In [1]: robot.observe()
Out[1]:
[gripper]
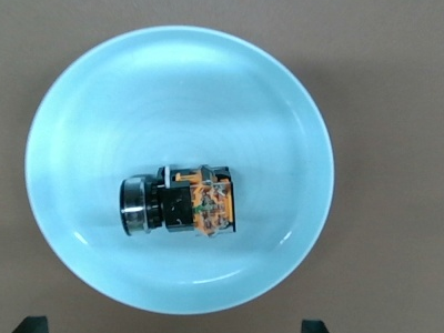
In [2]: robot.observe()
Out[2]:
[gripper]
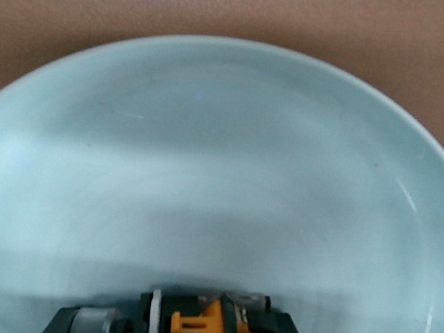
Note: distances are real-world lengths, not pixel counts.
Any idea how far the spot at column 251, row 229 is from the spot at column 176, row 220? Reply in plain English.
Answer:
It's about 1in.
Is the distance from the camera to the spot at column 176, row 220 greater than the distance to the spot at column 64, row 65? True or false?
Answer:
true
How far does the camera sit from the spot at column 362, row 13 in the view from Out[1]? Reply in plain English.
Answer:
I'd estimate 10in.
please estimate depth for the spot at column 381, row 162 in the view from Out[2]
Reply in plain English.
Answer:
5in or so.
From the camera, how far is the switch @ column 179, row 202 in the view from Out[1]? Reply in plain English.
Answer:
About 10in.
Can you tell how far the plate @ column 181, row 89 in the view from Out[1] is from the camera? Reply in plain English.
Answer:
It's roughly 10in from the lens.
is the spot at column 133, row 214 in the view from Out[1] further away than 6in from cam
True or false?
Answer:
true
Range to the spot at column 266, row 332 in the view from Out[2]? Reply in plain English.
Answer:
I'd say 5in.
